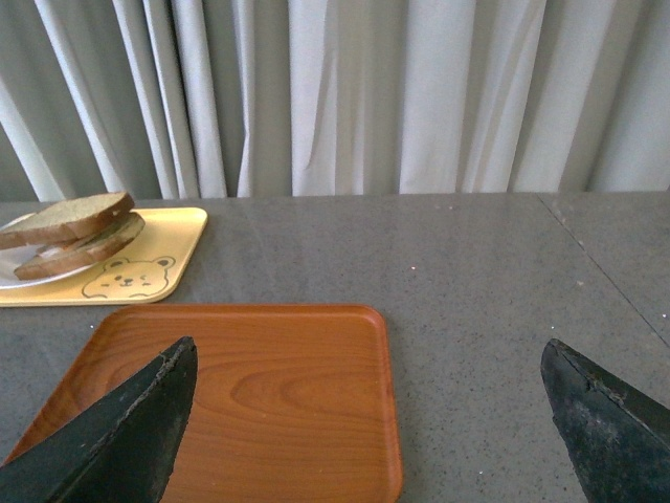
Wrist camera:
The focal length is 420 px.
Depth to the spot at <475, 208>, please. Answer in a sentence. The camera depth at the spot at <475, 208> is 0.673 m.
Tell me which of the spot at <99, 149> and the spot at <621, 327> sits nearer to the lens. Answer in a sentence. Of the spot at <99, 149> and the spot at <621, 327>, the one in front from the camera's view is the spot at <621, 327>.
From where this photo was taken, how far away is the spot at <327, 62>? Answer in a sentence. The photo places the spot at <327, 62> at a depth of 0.575 m.
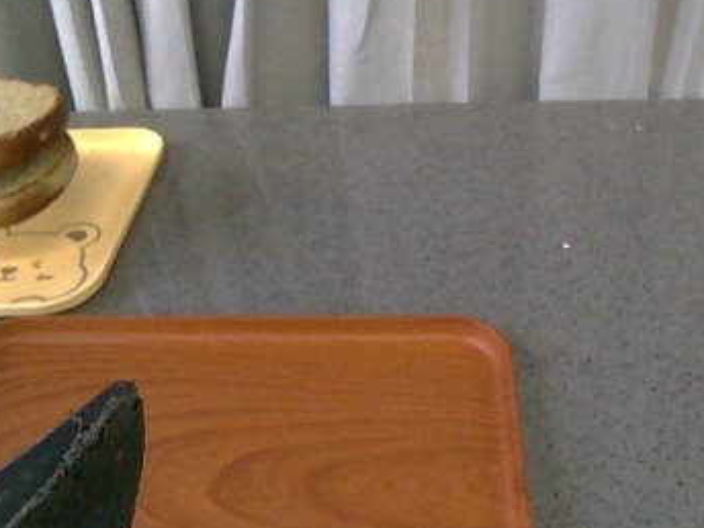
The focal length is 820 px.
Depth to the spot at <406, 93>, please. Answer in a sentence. The camera depth at the spot at <406, 93> is 0.696 m.
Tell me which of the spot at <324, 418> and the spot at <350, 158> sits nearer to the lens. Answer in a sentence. Of the spot at <324, 418> and the spot at <350, 158>, the one in front from the camera's view is the spot at <324, 418>.
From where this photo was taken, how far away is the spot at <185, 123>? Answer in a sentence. The photo places the spot at <185, 123> at a depth of 0.696 m.
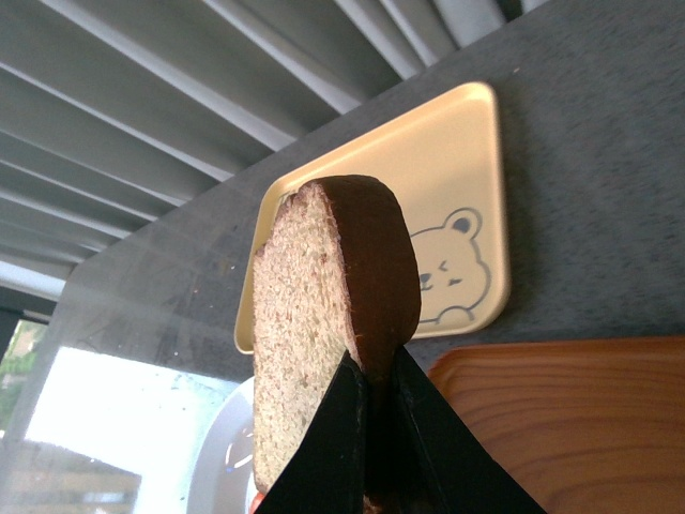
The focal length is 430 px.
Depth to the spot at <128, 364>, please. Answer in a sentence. The camera depth at the spot at <128, 364> is 0.673 m.
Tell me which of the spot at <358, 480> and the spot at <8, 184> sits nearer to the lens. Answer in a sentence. Of the spot at <358, 480> and the spot at <8, 184>, the one in front from the camera's view is the spot at <358, 480>.
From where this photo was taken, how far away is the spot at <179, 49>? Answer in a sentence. The photo places the spot at <179, 49> at a depth of 0.460 m.
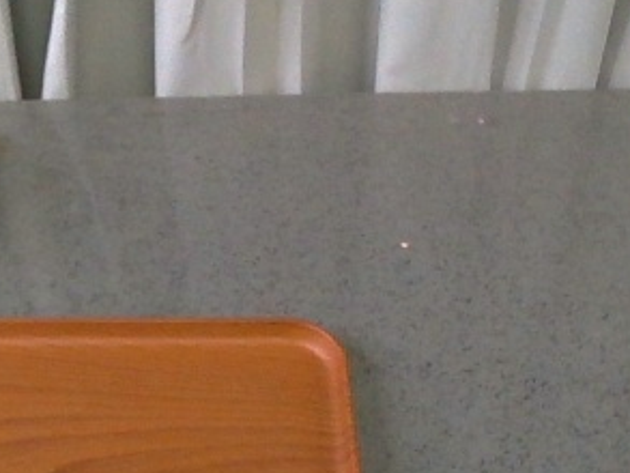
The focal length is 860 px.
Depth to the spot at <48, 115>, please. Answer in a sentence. The camera depth at the spot at <48, 115> is 0.672 m.
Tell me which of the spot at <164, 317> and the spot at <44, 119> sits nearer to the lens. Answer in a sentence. Of the spot at <164, 317> and the spot at <44, 119>, the one in front from the camera's view is the spot at <164, 317>.
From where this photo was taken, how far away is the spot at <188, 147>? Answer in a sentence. The photo places the spot at <188, 147> at a depth of 0.637 m.
